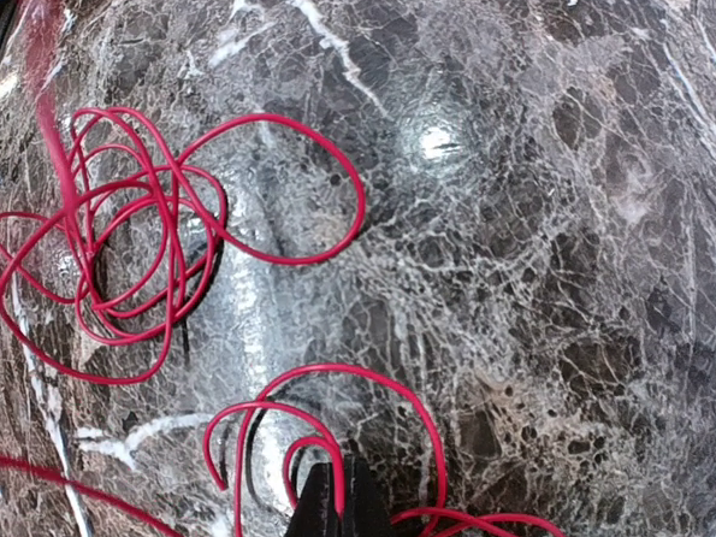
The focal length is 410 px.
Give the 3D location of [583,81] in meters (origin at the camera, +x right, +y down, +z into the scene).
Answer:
(0.066, -0.054, 0.100)

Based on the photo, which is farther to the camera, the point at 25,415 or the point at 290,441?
the point at 25,415

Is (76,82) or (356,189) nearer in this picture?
(356,189)

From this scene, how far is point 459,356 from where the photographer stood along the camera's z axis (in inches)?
3.80

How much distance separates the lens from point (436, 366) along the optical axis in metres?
0.10

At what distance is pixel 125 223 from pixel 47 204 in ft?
0.19

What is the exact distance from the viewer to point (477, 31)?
110 mm

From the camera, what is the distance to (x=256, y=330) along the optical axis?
10.9 cm

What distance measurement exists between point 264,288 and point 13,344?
0.428ft

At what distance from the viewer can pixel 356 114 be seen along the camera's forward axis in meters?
0.11

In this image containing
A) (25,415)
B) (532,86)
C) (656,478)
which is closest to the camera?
(656,478)

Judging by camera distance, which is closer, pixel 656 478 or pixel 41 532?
pixel 656 478

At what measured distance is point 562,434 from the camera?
0.09 metres

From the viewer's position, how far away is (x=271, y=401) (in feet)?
0.34

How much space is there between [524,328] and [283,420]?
6.6cm

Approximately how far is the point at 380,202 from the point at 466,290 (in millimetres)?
32

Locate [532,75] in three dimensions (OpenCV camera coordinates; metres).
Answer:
(0.051, -0.056, 0.104)

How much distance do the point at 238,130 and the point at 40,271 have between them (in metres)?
0.11

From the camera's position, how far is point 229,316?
11.2 centimetres

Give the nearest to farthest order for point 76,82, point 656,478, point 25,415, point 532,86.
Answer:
point 656,478 → point 532,86 → point 25,415 → point 76,82

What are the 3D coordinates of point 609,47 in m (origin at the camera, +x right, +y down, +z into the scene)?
(0.079, -0.068, 0.099)

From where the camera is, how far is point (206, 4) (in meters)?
0.14

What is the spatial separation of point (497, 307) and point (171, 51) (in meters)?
0.15
